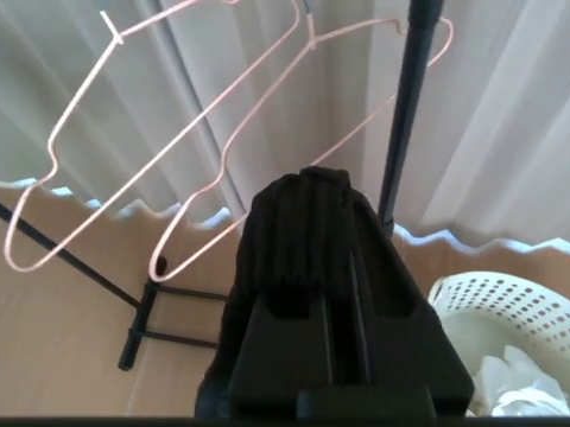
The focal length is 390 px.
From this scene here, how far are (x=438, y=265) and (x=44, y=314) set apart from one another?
4.722ft

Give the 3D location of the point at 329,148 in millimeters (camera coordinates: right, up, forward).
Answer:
(122, 175, 1045)

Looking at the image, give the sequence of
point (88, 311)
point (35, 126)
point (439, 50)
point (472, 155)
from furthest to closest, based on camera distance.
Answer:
point (88, 311) → point (35, 126) → point (472, 155) → point (439, 50)

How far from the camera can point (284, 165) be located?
1122 mm

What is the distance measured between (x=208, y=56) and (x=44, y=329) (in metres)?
1.177

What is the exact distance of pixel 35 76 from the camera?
989 mm

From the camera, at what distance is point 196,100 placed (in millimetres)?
911

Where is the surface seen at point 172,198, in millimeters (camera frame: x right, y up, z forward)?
(-421, 56, 1474)

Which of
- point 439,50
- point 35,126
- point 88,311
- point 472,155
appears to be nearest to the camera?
point 439,50

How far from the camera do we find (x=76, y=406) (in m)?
1.255

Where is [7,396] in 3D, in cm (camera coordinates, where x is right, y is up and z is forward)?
(-91.0, -60.3, 128.8)

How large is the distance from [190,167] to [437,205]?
0.783 m

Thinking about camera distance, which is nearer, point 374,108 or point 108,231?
point 374,108

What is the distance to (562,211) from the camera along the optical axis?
108.9cm

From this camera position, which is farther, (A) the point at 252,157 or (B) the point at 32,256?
(B) the point at 32,256

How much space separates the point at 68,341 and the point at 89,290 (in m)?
0.188

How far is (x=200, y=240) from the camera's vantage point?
1508 mm

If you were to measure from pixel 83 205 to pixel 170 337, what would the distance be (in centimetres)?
73.2

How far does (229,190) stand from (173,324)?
0.527 meters

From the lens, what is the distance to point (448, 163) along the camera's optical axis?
0.986 metres

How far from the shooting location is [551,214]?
1112 mm

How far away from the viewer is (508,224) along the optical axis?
1197mm

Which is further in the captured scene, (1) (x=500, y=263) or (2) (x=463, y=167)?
(1) (x=500, y=263)
